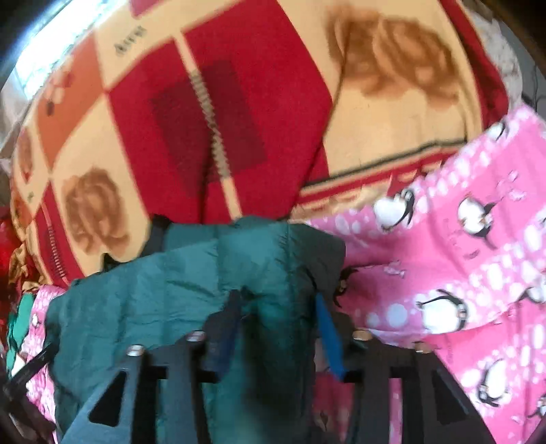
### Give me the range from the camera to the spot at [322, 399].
13 centimetres

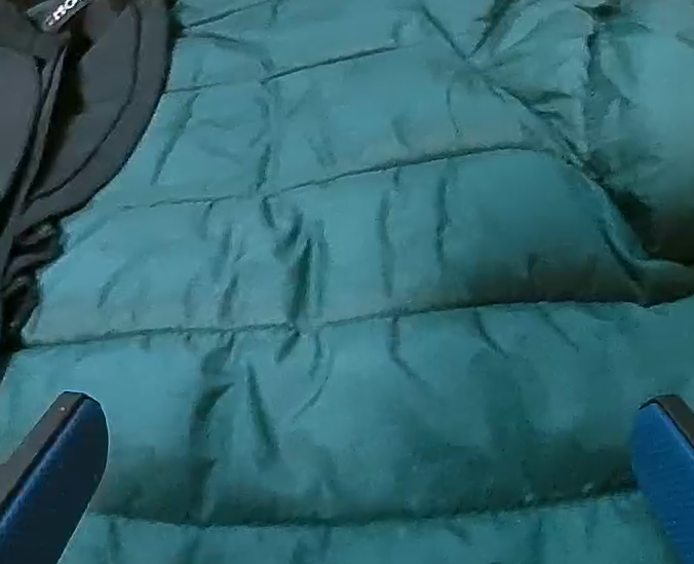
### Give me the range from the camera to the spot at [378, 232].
17 centimetres

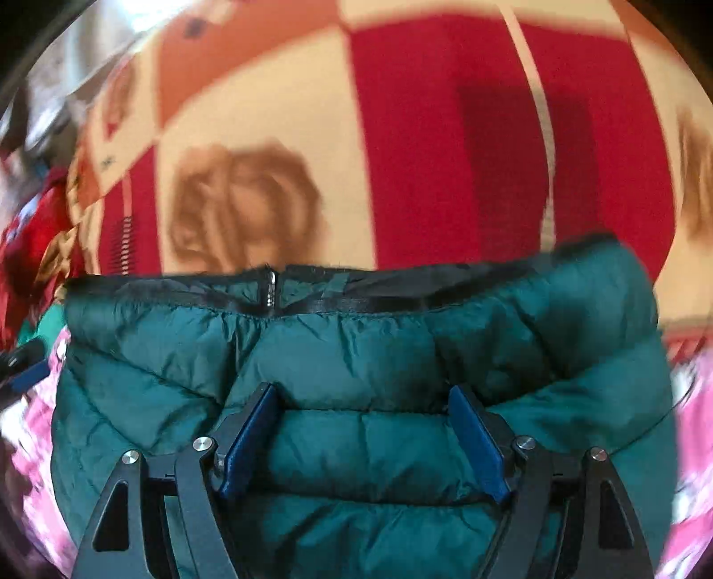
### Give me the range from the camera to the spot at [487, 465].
7 centimetres

